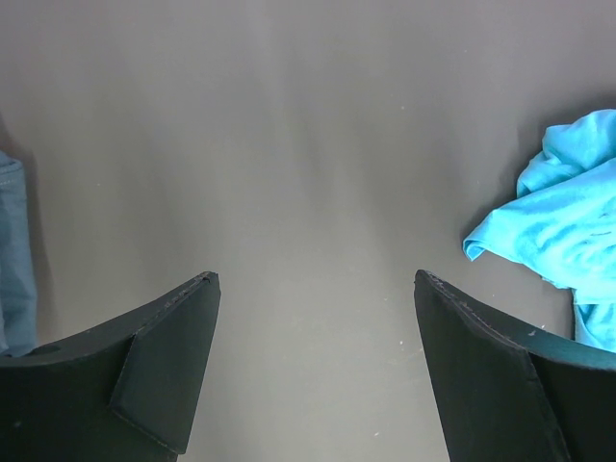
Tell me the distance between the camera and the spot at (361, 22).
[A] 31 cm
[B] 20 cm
A
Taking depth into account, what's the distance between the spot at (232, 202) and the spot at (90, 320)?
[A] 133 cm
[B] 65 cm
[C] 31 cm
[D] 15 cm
D
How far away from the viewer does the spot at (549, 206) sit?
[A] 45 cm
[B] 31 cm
B
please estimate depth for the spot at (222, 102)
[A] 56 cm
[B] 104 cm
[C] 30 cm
C
